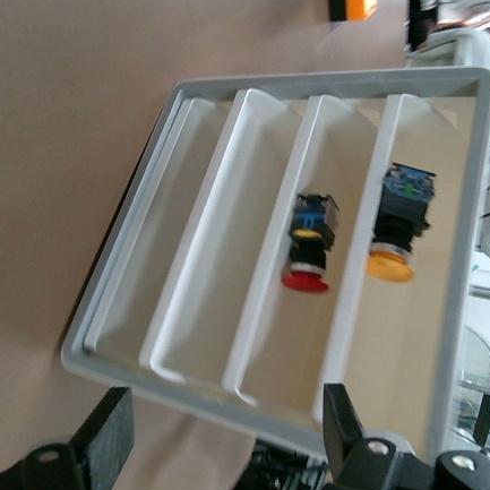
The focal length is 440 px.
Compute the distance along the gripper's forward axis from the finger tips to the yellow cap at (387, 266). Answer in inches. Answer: 5.4 in.
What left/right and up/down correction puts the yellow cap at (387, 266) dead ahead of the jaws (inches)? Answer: 3.9 in right; 1.2 in up.
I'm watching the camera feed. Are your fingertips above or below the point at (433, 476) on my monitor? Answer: Above.
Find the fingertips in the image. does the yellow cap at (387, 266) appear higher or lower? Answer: Higher.
